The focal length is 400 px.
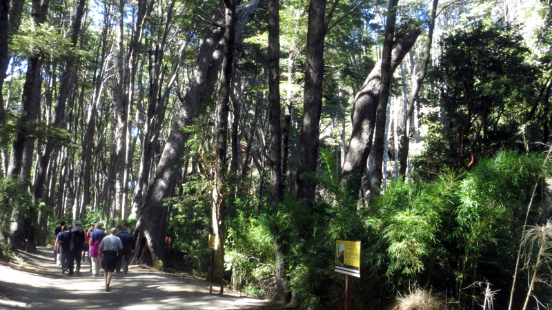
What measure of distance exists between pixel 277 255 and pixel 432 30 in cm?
1153

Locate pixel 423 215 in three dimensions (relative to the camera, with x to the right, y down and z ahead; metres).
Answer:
(2.01, 0.82, 5.48)

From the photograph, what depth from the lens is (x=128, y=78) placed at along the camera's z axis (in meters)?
22.0

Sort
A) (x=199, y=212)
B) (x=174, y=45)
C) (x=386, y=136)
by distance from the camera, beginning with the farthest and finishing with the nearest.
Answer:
(x=386, y=136) > (x=174, y=45) > (x=199, y=212)

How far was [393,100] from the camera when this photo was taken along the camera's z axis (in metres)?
42.2

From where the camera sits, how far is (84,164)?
34625 millimetres

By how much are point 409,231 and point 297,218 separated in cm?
288

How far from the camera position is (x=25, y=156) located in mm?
19203

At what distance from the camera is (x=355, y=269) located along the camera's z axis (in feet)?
16.1

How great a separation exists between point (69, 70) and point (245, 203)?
15.9 metres

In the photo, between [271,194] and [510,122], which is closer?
[271,194]

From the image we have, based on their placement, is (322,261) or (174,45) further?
(174,45)

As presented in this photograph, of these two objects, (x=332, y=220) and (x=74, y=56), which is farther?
(x=74, y=56)

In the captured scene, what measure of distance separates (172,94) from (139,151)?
44.4 ft

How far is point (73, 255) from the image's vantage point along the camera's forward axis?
1394cm

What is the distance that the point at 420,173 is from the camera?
16297 millimetres

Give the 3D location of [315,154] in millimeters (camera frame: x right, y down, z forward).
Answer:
(1002, -9, 10172)

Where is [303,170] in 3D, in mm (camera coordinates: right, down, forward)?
(696, 387, 10039)

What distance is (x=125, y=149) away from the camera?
22484 millimetres

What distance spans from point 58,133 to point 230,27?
29.5ft

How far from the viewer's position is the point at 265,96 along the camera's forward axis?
32000mm

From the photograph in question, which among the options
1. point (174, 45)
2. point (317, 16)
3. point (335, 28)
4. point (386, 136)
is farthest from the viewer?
point (386, 136)

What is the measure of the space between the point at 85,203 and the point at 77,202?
10948mm
